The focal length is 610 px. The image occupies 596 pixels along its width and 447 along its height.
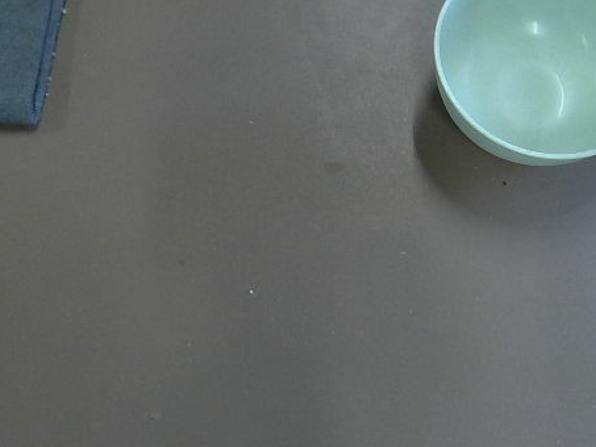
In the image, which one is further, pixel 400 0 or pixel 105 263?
pixel 400 0

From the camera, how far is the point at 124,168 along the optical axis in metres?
0.403

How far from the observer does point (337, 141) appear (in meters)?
0.400

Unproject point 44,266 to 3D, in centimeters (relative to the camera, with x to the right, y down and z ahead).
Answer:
(-15.8, 2.7, 38.9)

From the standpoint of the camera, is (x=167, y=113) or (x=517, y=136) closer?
(x=517, y=136)

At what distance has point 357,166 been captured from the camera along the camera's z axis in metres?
0.395

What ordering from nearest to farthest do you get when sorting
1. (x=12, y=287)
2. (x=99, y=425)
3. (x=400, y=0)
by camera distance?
1. (x=99, y=425)
2. (x=12, y=287)
3. (x=400, y=0)

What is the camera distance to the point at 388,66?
0.412 meters

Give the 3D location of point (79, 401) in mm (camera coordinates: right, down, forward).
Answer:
(-130, 106, 367)

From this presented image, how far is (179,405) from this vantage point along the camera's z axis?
362 millimetres

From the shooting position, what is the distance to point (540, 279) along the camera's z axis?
1.215ft

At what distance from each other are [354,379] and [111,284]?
0.161 meters

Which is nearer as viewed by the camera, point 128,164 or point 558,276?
point 558,276

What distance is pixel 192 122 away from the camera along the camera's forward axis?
0.409 metres

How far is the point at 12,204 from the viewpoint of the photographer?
0.401 metres

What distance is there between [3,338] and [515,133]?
343mm

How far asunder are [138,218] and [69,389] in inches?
4.38

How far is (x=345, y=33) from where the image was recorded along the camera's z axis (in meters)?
0.420

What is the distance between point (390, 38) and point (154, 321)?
24.3cm

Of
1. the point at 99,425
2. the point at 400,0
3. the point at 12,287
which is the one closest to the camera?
the point at 99,425

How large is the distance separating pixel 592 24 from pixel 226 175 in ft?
0.822

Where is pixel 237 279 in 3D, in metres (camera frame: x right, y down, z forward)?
(-0.037, 0.035, 0.380)

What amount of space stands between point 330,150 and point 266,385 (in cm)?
15.5
